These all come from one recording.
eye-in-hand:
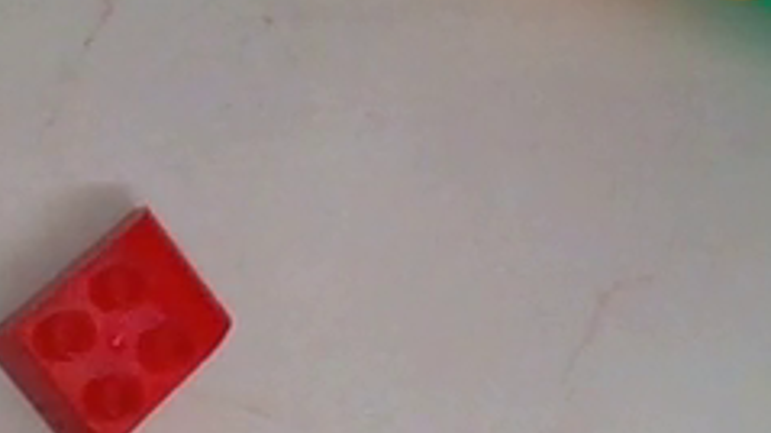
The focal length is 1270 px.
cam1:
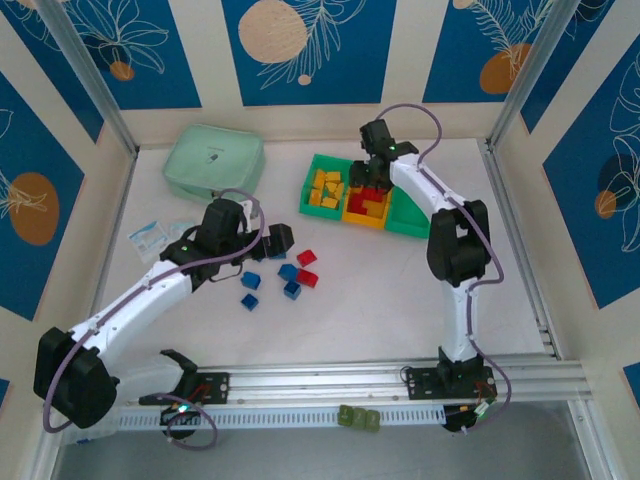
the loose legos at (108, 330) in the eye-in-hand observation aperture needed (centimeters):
4.4
